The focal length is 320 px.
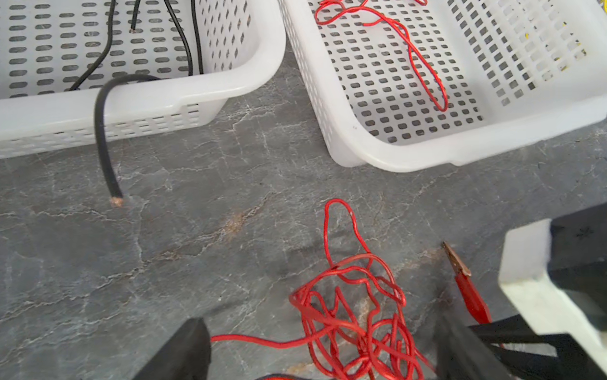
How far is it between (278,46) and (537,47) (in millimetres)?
262

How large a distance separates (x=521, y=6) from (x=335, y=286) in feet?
0.97

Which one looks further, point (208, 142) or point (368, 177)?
point (368, 177)

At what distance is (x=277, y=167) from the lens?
0.865 feet

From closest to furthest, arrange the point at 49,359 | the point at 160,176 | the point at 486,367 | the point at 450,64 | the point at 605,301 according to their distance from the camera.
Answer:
the point at 486,367 → the point at 605,301 → the point at 49,359 → the point at 160,176 → the point at 450,64

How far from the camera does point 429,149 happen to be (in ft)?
0.57

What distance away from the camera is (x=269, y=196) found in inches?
10.08

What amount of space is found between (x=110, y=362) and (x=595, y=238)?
24.7 cm

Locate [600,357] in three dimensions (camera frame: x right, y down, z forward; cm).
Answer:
(10.6, 5.6, 11.9)

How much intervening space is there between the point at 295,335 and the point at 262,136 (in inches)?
5.53

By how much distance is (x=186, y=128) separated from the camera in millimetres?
253

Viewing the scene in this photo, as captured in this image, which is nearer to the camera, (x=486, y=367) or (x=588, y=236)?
(x=486, y=367)

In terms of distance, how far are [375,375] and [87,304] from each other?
0.629 feet

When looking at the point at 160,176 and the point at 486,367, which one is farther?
the point at 160,176

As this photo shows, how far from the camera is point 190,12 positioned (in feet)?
0.90

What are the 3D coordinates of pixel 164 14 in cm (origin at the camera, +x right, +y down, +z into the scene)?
(-12.0, -14.2, 27.1)

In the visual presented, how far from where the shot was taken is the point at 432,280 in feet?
0.88

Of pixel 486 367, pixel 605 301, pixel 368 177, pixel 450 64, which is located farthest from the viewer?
pixel 450 64

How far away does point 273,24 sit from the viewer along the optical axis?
0.17 metres

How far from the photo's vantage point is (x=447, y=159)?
0.577 feet

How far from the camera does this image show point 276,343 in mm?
229

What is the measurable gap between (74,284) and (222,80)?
15.6 centimetres

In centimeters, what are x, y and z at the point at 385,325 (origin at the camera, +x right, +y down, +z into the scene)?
(6.0, 9.0, 24.7)
